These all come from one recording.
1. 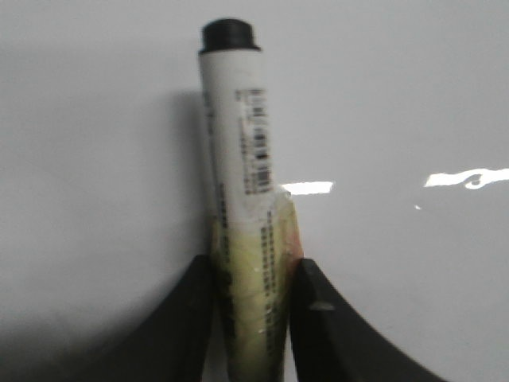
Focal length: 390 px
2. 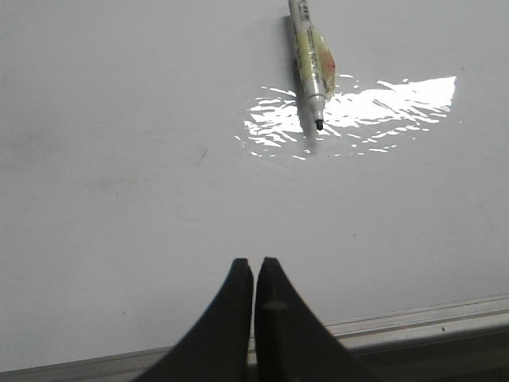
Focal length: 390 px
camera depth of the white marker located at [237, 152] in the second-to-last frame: 91 mm
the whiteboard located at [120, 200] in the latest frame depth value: 274 mm
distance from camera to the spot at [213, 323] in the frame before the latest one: 114 mm
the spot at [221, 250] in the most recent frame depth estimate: 259 mm
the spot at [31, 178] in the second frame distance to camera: 278 mm
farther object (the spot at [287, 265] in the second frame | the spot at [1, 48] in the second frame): The spot at [1, 48] in the second frame
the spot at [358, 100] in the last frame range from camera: 300 mm
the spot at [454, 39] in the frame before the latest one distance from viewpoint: 129 mm
